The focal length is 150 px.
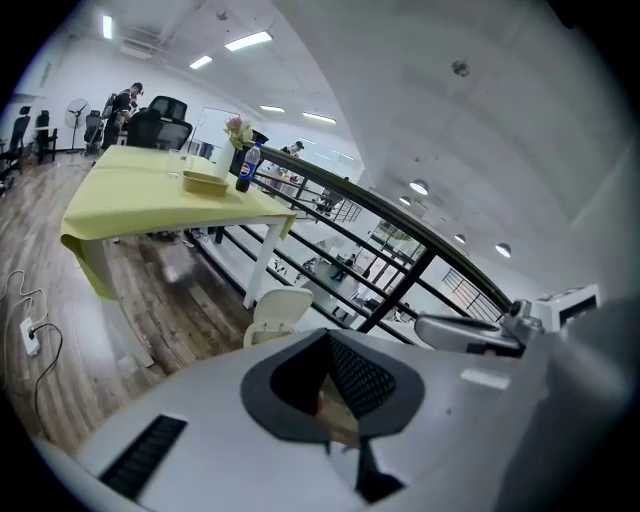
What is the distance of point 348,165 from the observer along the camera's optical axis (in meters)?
4.696

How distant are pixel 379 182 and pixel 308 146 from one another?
3.144 m

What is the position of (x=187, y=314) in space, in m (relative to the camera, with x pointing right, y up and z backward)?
(-0.817, -0.361, -0.698)

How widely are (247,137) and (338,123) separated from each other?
15.932 ft

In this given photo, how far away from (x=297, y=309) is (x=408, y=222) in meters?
0.617

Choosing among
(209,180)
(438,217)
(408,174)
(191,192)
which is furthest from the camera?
(438,217)

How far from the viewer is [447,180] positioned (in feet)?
11.306

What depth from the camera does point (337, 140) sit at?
447.4 centimetres

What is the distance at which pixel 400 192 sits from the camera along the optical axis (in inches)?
214.69

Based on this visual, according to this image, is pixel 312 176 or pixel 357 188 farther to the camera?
pixel 312 176

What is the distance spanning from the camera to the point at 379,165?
446.0 cm

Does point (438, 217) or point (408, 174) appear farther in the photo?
point (438, 217)

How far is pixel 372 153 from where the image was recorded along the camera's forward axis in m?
3.471

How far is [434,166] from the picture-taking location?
3.279m

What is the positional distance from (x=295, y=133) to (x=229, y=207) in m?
6.052

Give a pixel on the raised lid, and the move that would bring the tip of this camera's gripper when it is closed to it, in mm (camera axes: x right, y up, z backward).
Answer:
(280,304), offset (-150, -115, -379)

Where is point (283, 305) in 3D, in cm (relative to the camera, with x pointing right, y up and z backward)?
(-13.5, -17.5, -49.8)

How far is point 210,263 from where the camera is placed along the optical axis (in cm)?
111.0
